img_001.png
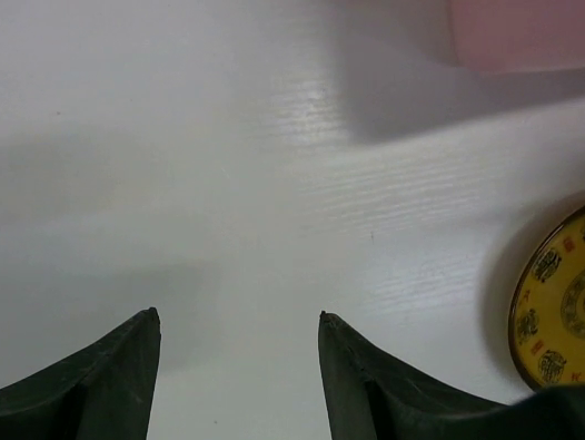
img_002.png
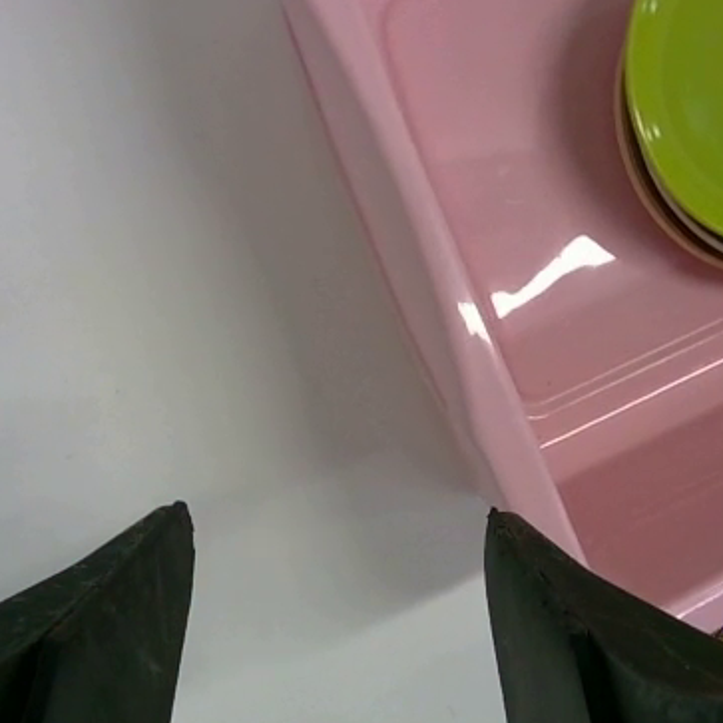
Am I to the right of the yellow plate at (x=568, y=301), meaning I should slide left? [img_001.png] no
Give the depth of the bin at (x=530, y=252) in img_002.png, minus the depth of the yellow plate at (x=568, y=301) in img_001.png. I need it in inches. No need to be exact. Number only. 3
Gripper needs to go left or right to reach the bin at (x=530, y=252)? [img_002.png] right
